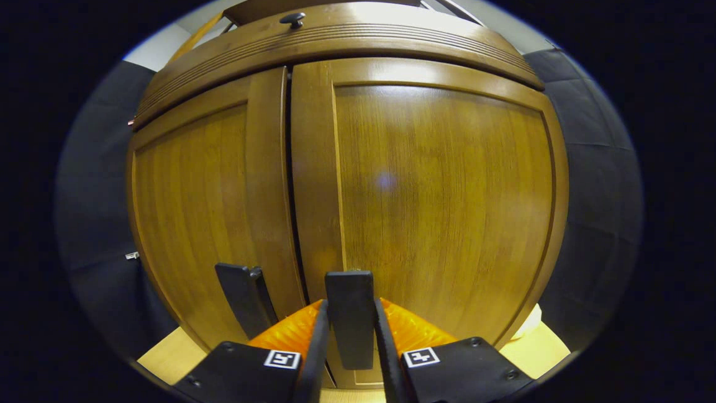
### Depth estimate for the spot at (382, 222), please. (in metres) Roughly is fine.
I'd say 0.14 metres.

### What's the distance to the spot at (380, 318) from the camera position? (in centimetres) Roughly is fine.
Around 10 centimetres.

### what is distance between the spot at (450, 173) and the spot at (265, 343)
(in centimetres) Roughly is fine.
16 centimetres or so.

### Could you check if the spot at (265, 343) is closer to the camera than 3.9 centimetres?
no

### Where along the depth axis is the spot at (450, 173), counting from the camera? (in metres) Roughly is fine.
It's roughly 0.13 metres from the lens.

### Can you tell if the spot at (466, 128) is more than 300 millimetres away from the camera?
no

